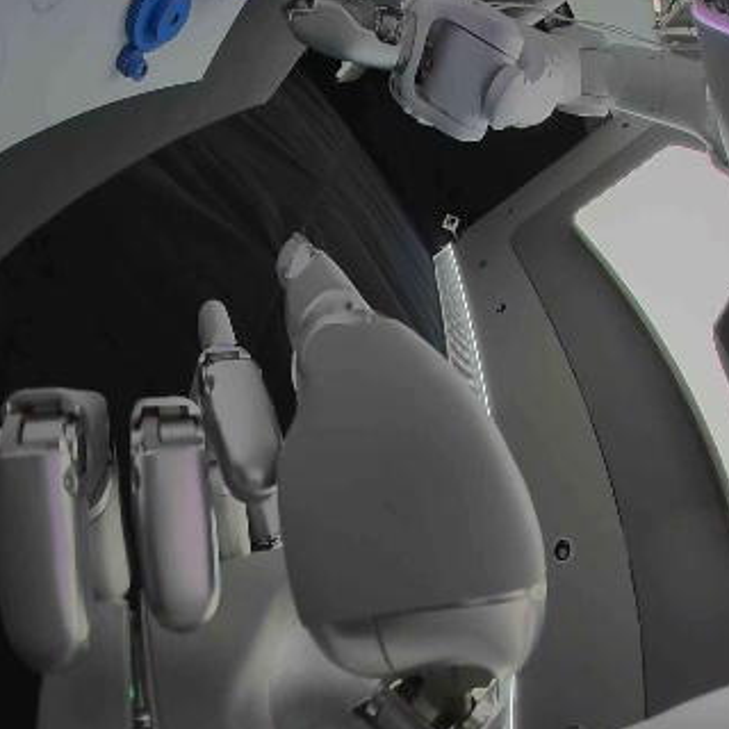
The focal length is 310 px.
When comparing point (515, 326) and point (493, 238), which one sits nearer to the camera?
point (515, 326)

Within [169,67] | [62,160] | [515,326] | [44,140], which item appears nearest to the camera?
[44,140]

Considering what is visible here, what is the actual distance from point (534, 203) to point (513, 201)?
0.294 m

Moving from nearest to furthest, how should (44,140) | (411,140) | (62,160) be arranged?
(44,140) → (62,160) → (411,140)

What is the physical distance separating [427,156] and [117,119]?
3.099m

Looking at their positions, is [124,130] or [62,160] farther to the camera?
[124,130]

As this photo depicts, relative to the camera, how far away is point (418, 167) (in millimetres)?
2859

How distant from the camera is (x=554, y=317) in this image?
6.285 ft

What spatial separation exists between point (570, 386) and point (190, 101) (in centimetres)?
198.1

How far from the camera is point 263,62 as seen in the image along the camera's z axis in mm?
439

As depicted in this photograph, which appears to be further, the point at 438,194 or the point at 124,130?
the point at 438,194

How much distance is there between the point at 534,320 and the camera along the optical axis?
6.743 ft

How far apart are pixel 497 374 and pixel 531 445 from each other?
52.9 centimetres

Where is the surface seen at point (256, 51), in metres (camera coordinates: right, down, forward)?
(-0.150, -0.406, 0.376)

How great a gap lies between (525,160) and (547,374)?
6.504 feet

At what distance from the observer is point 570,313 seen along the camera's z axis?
1.822m

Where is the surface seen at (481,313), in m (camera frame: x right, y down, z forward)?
(0.981, -0.334, 2.500)

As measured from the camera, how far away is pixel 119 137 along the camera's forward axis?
0.223 meters

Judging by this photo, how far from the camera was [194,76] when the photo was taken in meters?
0.267

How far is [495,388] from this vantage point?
6.674ft

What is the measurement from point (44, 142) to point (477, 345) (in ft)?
8.241

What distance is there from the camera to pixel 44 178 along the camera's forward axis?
145 millimetres

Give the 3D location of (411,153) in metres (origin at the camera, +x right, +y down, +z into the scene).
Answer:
(0.517, -1.638, 2.791)
